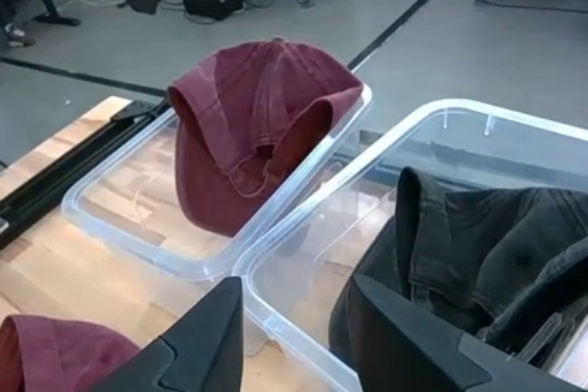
Operator: How much reach is still needed along the approach axis to get level with the hat seen at (260, 99)?
Robot: around 38.1 cm
Operator: Which way should the end effector shift to line up with the hat seen at (260, 99), left or right?
Robot: left
Operator: Up or down from the gripper's aim in the wrist cam: how far to the hat seen at (260, 99)?
Robot: up: 0.9 cm
